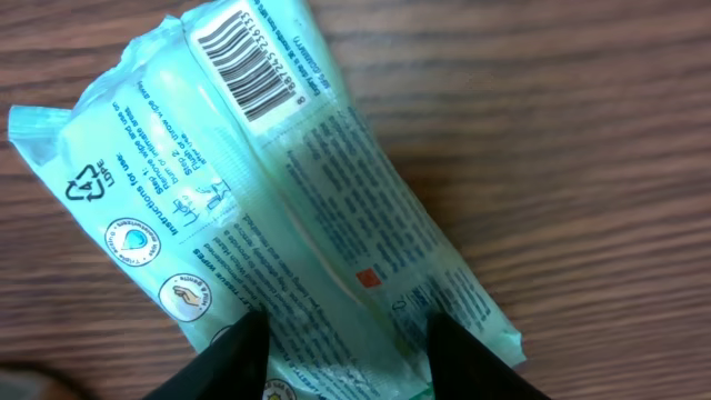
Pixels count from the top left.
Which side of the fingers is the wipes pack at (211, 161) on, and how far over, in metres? That's 0.033 metres left.
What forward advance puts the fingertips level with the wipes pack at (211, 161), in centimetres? 0.9 centimetres forward.
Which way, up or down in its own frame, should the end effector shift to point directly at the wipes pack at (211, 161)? It's up in the gripper's frame.
